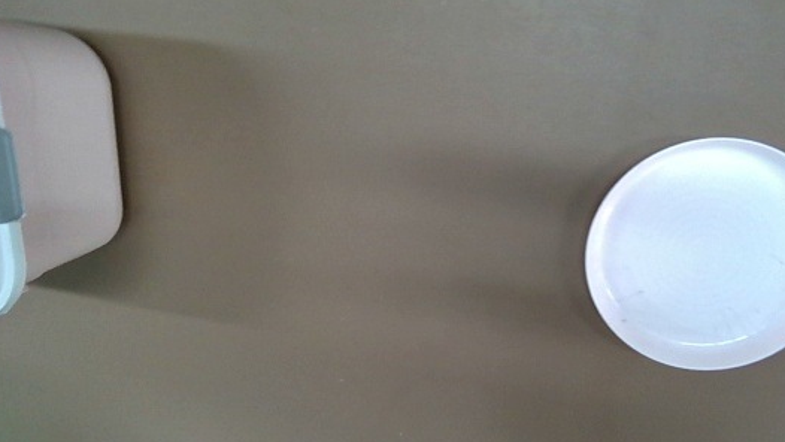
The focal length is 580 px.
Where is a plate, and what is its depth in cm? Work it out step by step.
Location: (717, 241)
Edge pixels: (714, 138), (714, 369)
Size in pixels = 369 - 138 = 231 px
True size: about 18.4 cm
Distance from the camera = focal length * true size / size in pixels = 580 * 18.4 / 231 = 46.2 cm
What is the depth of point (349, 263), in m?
0.52
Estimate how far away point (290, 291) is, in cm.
54.4
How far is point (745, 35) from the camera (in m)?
0.41
